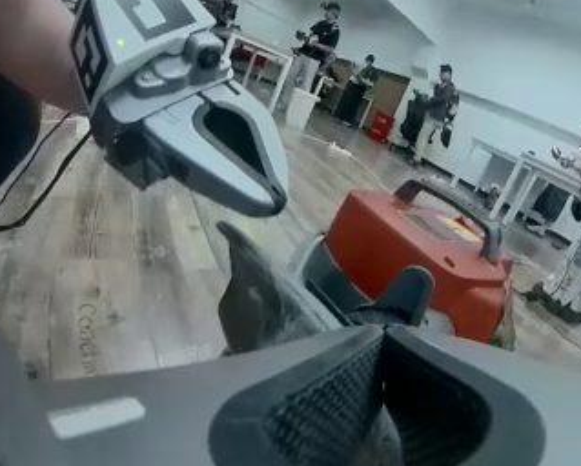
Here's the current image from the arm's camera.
- Give the depth of the spot at pixel 217,277 relative to the camera.
- Maybe 0.76 metres.
- For the log: distance between the spot at pixel 487,28 and the spot at pixel 217,277?
- About 5.35 metres.
- How far away from the viewer does the spot at pixel 487,28 sit?
- The camera is 3.04 metres from the spot at pixel 487,28.
- camera to the spot at pixel 560,181 distance pls
- Approximately 1.47 metres.
